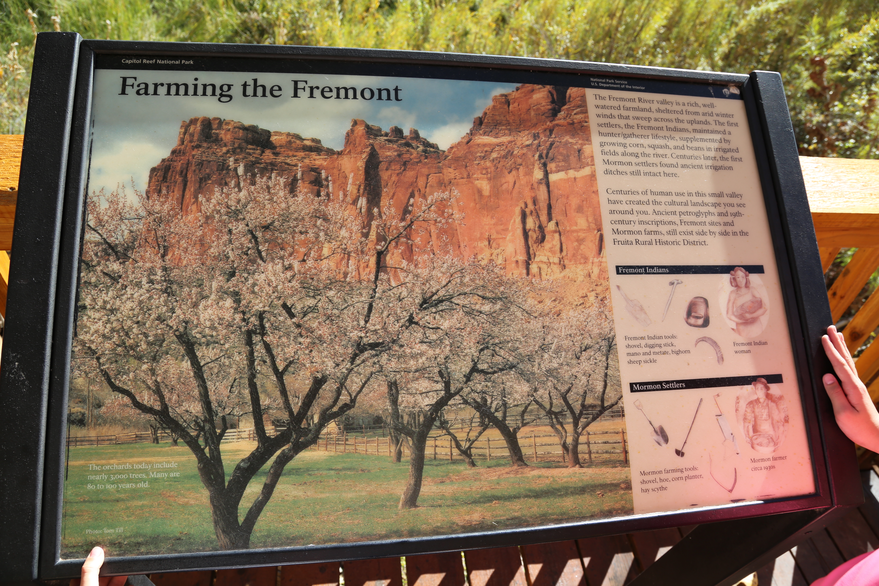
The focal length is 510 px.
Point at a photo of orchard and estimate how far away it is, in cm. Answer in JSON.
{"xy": [348, 340], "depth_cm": 62.8}
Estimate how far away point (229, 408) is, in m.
0.600
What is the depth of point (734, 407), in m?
0.662
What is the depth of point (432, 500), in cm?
60.9
